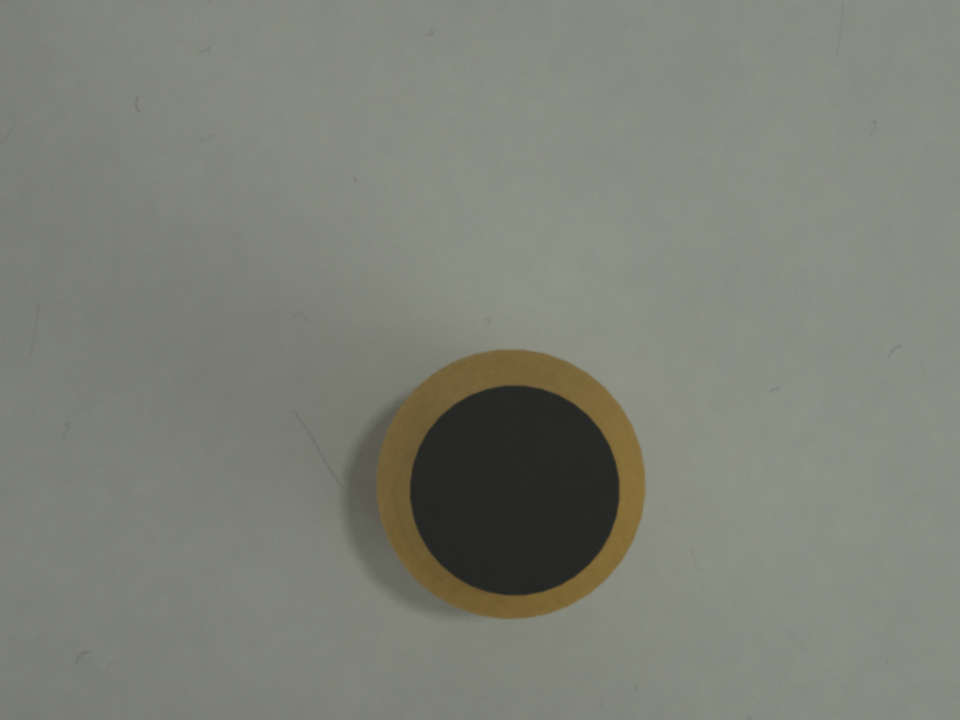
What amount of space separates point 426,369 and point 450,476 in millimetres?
119

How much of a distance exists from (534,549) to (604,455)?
1.7 centimetres

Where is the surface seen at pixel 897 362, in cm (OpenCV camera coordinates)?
(8.9, 0.1, 35.4)

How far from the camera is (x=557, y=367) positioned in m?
0.268

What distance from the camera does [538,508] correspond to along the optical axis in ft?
0.775

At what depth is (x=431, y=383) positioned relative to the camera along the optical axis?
270 mm

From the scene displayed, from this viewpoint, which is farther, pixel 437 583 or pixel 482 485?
pixel 437 583

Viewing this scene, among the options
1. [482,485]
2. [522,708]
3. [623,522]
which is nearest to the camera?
[482,485]

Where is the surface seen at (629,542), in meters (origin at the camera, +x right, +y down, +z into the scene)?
(0.024, 0.030, 0.270)

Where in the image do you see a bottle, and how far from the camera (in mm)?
[510,484], 236 mm

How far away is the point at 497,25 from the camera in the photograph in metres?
0.358

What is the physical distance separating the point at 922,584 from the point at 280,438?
5.52 inches

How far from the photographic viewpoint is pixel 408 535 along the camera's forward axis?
0.858ft

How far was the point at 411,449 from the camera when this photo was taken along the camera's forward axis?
0.259m

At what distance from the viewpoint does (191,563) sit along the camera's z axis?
353mm

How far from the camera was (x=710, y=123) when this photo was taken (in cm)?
35.7

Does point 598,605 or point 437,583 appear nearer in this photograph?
point 437,583

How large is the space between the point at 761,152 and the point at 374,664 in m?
0.137
